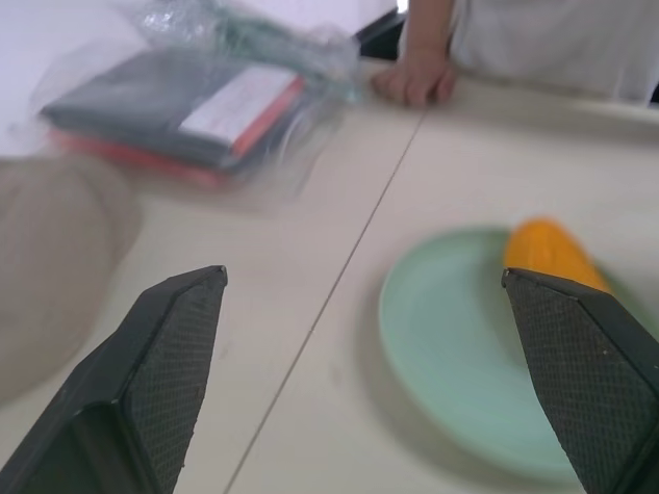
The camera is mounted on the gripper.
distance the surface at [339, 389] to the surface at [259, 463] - 6.6 centimetres
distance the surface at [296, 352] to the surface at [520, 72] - 56.4 centimetres
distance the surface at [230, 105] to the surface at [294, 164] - 8.9 centimetres
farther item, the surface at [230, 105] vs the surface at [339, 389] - the surface at [230, 105]
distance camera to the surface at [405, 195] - 41.7 centimetres
